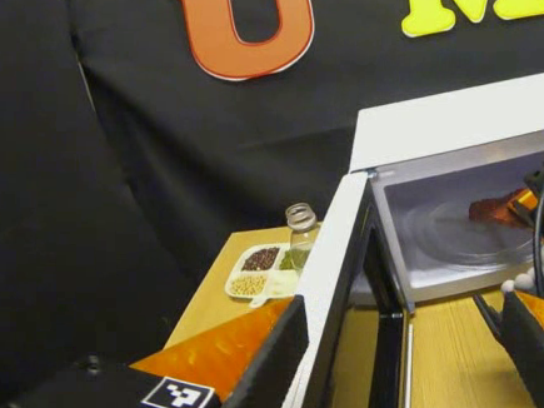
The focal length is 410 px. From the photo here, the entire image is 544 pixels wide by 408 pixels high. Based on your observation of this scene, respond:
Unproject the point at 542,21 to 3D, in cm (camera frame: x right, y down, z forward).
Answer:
(53.3, -41.6, 59.2)

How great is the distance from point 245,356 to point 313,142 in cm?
70.6

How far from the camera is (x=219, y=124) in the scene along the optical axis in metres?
0.809

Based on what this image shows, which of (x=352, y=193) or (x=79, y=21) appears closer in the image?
(x=352, y=193)

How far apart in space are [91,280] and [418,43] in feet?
2.918

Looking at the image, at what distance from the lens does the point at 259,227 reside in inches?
35.44

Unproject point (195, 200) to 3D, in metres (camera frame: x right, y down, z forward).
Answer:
(-0.175, -0.002, 0.904)

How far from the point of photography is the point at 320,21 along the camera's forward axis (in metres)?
0.699

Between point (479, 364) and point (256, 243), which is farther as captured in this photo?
point (256, 243)

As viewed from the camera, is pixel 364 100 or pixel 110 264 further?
pixel 110 264

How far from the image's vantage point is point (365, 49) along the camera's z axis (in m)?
0.706

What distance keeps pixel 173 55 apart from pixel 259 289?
0.534m

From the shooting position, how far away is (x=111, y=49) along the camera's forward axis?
75.6 centimetres

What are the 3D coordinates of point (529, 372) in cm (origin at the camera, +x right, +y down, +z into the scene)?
(7.5, 6.9, 10.2)

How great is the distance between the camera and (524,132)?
1.076ft

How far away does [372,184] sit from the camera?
1.232ft

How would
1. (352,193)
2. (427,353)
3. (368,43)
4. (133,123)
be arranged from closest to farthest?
(352,193)
(427,353)
(368,43)
(133,123)

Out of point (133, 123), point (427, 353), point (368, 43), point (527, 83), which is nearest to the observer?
point (427, 353)

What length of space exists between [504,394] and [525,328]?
0.995ft

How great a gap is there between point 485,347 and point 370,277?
16.4cm

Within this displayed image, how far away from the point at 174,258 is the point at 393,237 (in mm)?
666

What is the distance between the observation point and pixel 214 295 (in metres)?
0.668

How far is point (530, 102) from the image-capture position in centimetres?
40.5
